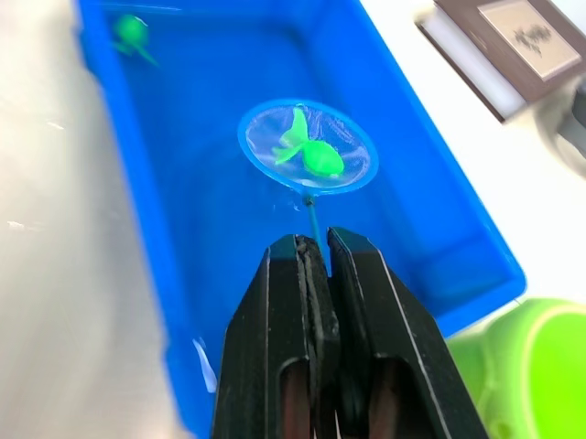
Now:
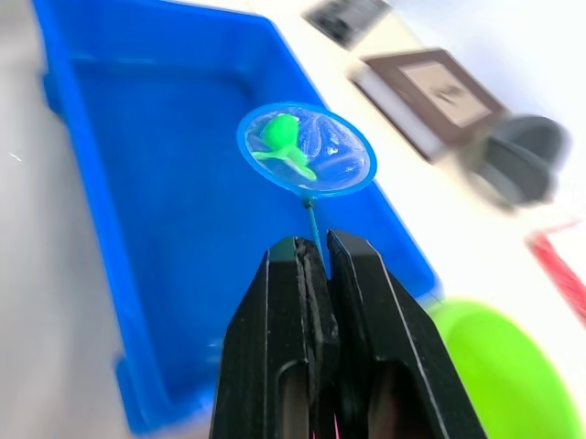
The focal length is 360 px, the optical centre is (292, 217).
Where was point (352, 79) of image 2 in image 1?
[418, 22]
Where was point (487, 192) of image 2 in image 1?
[571, 157]
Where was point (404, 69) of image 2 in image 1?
[480, 9]
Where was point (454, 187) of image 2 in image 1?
[532, 151]
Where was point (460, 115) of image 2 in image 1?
[544, 64]
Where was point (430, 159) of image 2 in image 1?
[506, 120]
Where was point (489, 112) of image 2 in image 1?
[579, 58]
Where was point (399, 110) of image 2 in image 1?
[472, 59]
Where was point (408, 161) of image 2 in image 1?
[479, 120]
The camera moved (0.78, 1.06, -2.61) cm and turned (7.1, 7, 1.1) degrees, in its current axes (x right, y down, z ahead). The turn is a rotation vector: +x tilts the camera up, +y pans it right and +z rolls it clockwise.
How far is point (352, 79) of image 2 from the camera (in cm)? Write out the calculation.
Match in image 1: (418, 22)
Lens distortion: small
With the camera's turn undone = (418, 22) rotated by (-7.1, -7, -1.1) degrees = (362, 80)
Disparity in x = 362 − 352 = 10 px
Pixels from centre = 362 − 292 = 70 px
Depth = (focal length × move right − pixels from centre × move ahead) ÷ disparity = (360 × 0.78 − 70 × (-2.61)) ÷ 10 = (280.8 − (-182.7)) ÷ 10 = 463.5 ÷ 10 = 46.4 cm
